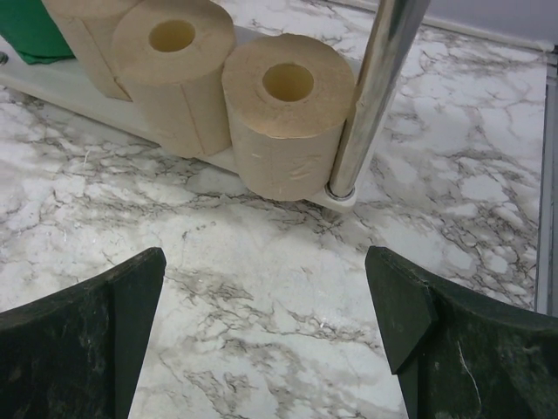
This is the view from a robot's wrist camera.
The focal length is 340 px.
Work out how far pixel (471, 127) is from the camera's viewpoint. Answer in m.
approx. 0.470 m
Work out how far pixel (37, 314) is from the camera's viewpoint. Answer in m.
approx. 0.078 m
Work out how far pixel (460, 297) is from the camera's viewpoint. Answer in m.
approx. 0.088 m
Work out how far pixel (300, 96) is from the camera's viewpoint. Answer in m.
approx. 0.296 m
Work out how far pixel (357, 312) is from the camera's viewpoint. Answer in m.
approx. 0.369 m
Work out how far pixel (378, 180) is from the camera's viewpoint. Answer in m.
approx. 0.436 m
